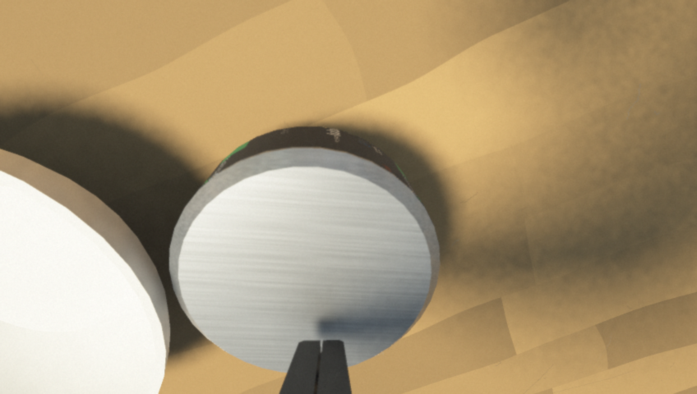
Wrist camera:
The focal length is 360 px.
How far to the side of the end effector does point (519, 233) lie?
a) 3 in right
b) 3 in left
a) 3 in right

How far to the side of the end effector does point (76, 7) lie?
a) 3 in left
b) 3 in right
a) 3 in left

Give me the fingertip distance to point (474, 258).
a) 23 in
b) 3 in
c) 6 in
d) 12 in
b) 3 in

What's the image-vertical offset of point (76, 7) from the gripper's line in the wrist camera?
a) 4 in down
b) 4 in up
b) 4 in up

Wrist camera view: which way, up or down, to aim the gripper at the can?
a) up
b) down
a) up

